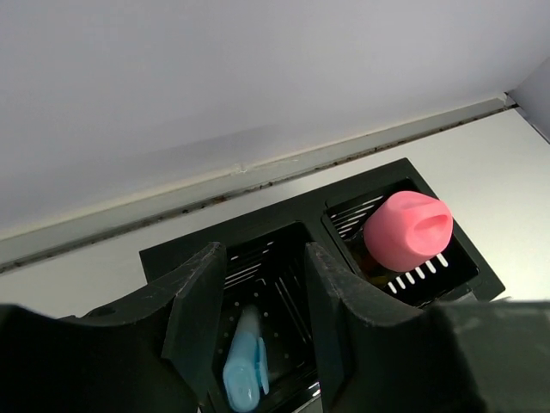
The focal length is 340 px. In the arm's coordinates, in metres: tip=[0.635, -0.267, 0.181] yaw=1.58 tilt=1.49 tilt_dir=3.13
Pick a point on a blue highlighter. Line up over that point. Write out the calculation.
Blue highlighter: at (243, 379)
Going straight down, the gripper lands at: (229, 327)
Error right in the image ~ -0.001 m
Error up in the image ~ -0.048 m
Image right, in the arm's axes = (cos(yaw), sin(yaw)) = (cos(1.58), sin(1.58)) = (-0.009, 1.000)
Image up, in the arm's axes = (-sin(yaw), cos(yaw)) = (-1.000, -0.009)
Move = error right * image right + error up * image up = -0.001 * (-0.009, 1.000) + (-0.048) * (-1.000, -0.009) = (0.048, -0.001) m
Goal = tip + move = (0.635, -0.267) + (0.048, -0.001) = (0.683, -0.268) m
Distance to move = sqrt(0.048**2 + (-0.001)**2) = 0.048 m
Lined up before moving (within 0.02 m)? 0.048 >= 0.02, so no
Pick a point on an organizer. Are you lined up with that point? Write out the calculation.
Organizer: at (266, 240)
Going straight down, the gripper lands at: (229, 327)
Error right in the image ~ 0.007 m
Error up in the image ~ 0.022 m
Image right, in the arm's axes = (cos(yaw), sin(yaw)) = (cos(1.58), sin(1.58)) = (-0.009, 1.000)
Image up, in the arm's axes = (-sin(yaw), cos(yaw)) = (-1.000, -0.009)
Move = error right * image right + error up * image up = 0.007 * (-0.009, 1.000) + 0.022 * (-1.000, -0.009) = (-0.022, 0.007) m
Goal = tip + move = (0.635, -0.267) + (-0.022, 0.007) = (0.613, -0.260) m
Distance to move = sqrt((-0.022)**2 + 0.007**2) = 0.023 m
Lined up (within 0.02 m)? 0.023 >= 0.02, so no
